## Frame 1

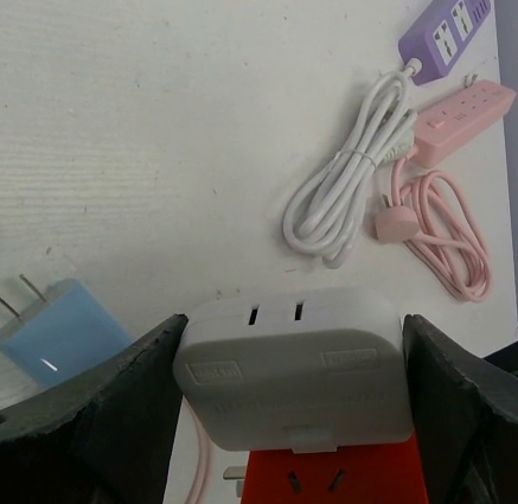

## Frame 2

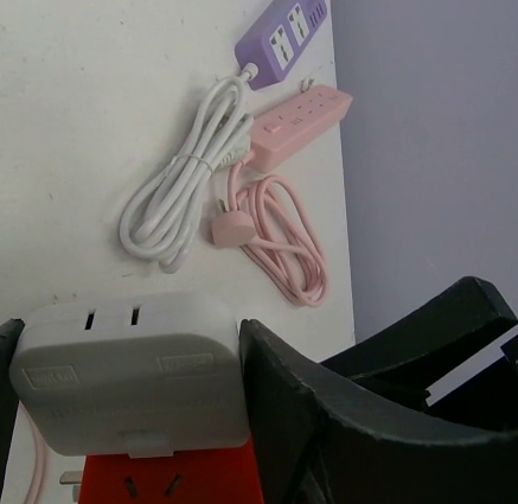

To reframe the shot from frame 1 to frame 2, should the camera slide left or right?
Right
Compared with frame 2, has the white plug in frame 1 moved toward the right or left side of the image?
Right
